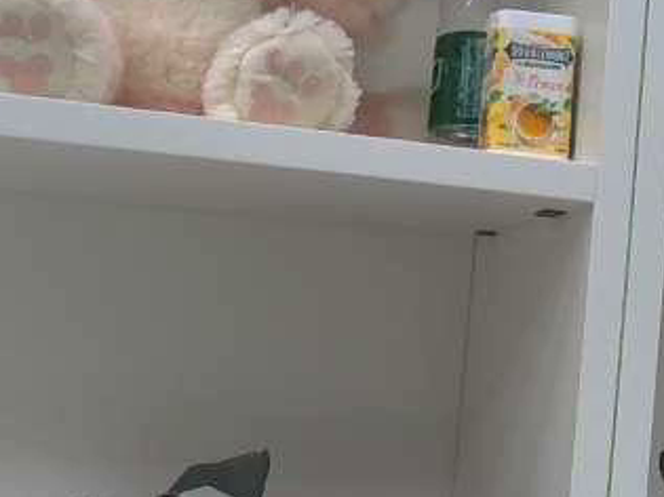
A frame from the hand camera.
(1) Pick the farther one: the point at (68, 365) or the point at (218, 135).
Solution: The point at (68, 365).
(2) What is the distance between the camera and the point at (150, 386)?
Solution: 588 millimeters.
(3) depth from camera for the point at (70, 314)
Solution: 587 millimeters.
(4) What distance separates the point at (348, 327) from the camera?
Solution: 598 millimeters.
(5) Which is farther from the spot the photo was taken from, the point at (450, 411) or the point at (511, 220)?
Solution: The point at (450, 411).
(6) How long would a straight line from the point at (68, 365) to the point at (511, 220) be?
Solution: 321 millimeters.
